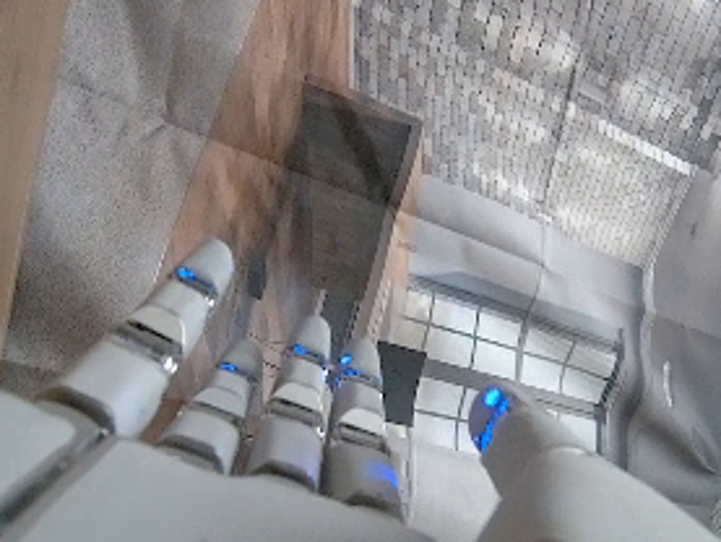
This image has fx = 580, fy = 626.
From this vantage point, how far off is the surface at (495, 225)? The surface at (495, 225) is at a depth of 24.5 inches.
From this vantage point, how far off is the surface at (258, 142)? The surface at (258, 142) is at a depth of 22.0 inches.
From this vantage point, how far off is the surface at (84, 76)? The surface at (84, 76) is at a depth of 20.3 inches.
